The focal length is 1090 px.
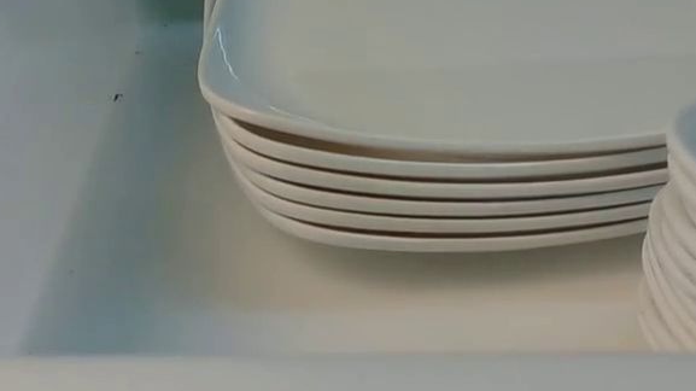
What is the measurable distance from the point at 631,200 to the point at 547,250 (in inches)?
1.77

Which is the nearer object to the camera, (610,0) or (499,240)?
(499,240)

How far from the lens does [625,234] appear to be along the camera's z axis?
397 millimetres

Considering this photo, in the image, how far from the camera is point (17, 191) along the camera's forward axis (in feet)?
1.331

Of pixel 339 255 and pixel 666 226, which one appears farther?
pixel 339 255

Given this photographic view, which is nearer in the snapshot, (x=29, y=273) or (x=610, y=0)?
(x=29, y=273)

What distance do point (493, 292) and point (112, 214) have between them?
16.5 centimetres

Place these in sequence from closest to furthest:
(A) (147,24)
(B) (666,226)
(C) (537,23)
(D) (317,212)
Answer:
(B) (666,226), (D) (317,212), (C) (537,23), (A) (147,24)

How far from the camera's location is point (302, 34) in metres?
0.476

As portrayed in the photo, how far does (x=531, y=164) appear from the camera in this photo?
377 millimetres

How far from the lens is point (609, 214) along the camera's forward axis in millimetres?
390

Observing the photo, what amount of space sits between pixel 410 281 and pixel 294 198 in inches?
2.26

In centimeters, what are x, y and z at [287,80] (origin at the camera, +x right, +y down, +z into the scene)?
(-2.4, -4.7, 44.0)

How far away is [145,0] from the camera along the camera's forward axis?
0.612 meters

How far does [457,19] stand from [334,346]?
181mm

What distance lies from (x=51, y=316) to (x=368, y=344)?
0.118 metres

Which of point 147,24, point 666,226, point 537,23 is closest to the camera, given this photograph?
point 666,226

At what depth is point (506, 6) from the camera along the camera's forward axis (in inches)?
19.82

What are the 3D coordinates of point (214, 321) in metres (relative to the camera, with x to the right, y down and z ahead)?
(-0.049, 0.046, 0.394)

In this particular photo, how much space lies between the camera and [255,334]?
0.387m

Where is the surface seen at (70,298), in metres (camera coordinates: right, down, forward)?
(-0.105, 0.039, 0.407)

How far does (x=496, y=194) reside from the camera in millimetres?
382

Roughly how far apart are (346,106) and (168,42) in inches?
8.43
